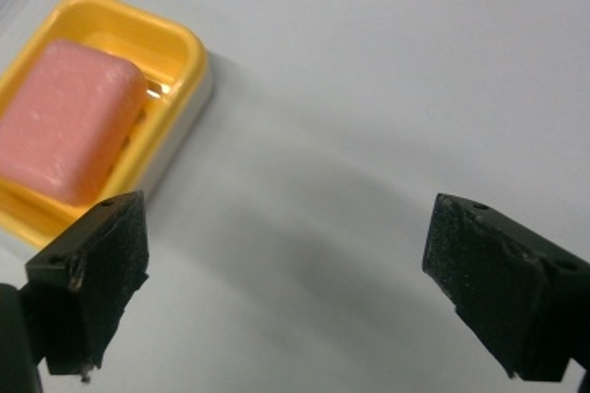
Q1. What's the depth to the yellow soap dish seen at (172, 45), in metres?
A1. The yellow soap dish seen at (172, 45) sits about 0.188 m away.

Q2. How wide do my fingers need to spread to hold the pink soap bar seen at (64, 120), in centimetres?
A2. Roughly 5.7 cm.

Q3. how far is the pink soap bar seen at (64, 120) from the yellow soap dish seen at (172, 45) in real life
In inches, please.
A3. Roughly 2.7 in in a straight line.

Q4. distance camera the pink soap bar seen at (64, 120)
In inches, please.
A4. About 6.5 in from the camera.

